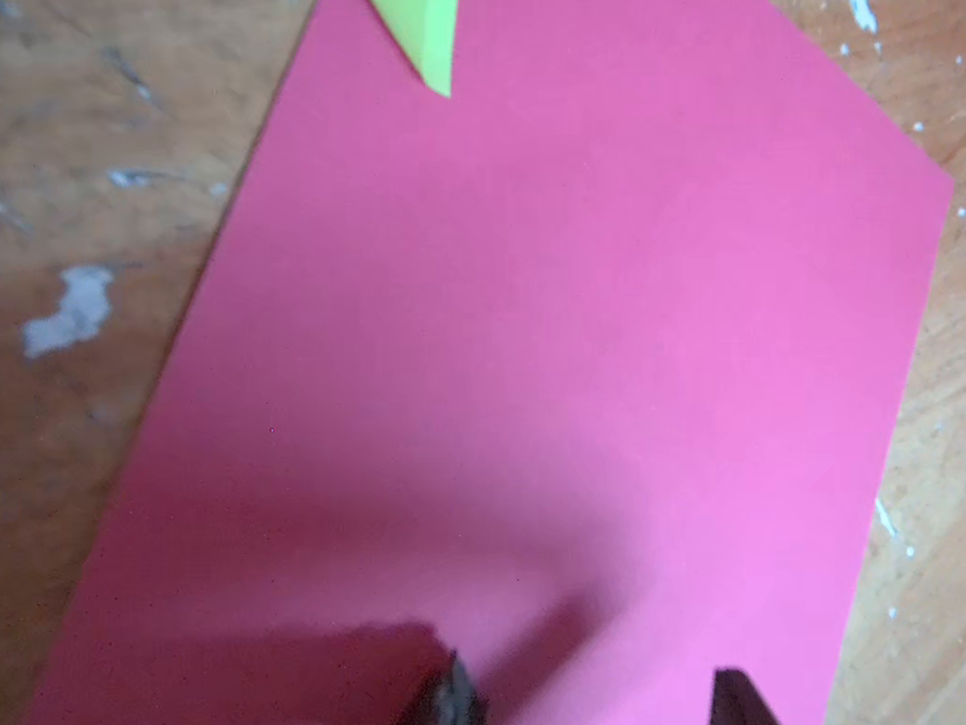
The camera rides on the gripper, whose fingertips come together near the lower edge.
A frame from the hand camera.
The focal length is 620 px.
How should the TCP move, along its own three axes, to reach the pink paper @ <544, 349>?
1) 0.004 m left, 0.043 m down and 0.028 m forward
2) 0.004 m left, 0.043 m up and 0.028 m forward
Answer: 2)
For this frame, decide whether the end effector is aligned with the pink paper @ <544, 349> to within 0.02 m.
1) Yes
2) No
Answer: 2)
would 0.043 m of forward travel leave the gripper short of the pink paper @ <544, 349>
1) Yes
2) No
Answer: 2)
